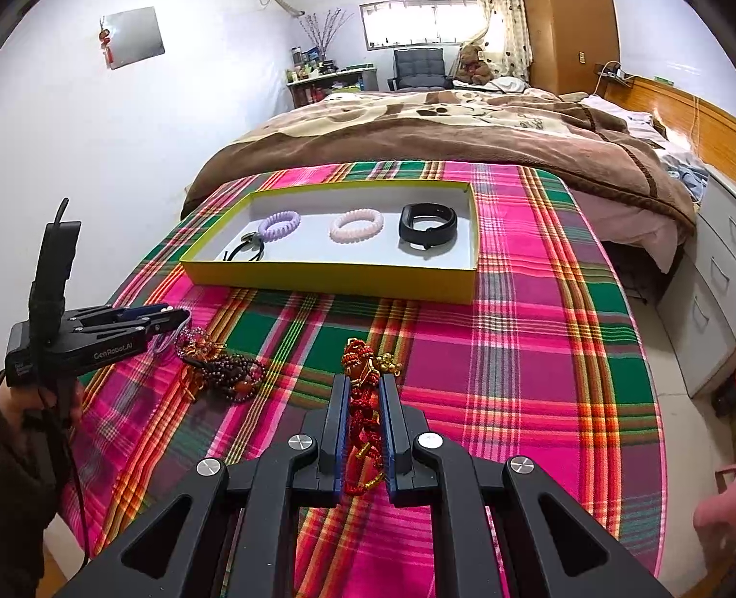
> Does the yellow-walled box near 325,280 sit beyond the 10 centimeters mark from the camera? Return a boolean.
true
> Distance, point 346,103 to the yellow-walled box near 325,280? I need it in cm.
Just about 139.4 centimeters.
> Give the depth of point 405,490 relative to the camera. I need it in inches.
About 2.4 inches.
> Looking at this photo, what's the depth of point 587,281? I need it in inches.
8.1 inches, roughly.
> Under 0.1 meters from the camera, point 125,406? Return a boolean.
false
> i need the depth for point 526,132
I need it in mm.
I'd estimate 735 millimeters.
